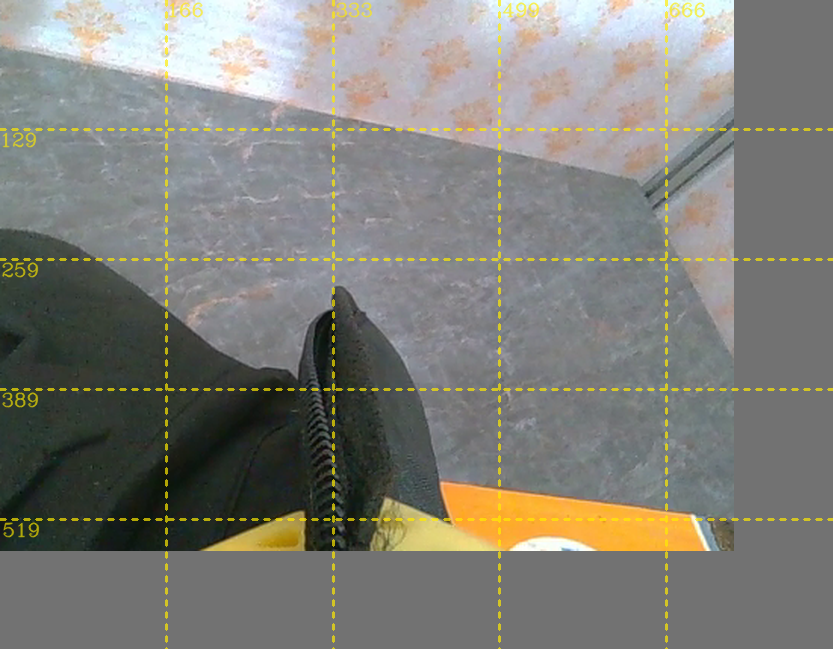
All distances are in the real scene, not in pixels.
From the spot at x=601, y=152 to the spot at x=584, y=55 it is 7.0 inches.
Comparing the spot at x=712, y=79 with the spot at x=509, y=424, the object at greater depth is the spot at x=712, y=79.
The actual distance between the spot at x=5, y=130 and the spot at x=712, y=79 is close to 30.8 inches.
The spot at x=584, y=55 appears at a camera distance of 27.2 inches.
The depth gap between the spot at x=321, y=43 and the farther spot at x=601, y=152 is 8.6 inches.
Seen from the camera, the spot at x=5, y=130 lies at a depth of 19.0 inches.
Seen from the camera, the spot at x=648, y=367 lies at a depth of 26.2 inches.
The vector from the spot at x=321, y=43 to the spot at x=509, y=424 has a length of 16.4 inches.
